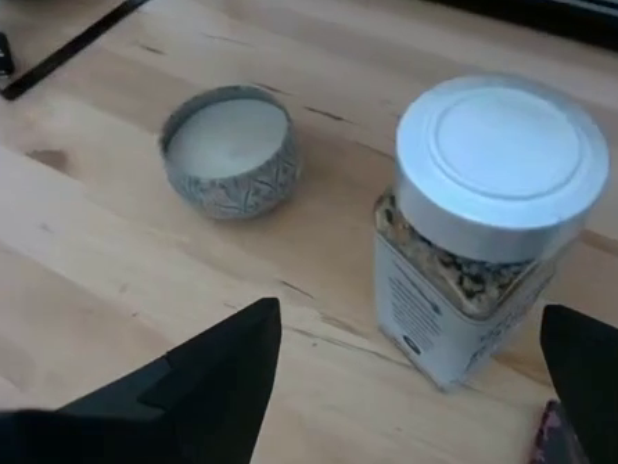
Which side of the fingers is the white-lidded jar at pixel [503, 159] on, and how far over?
Right by 1.6 centimetres.

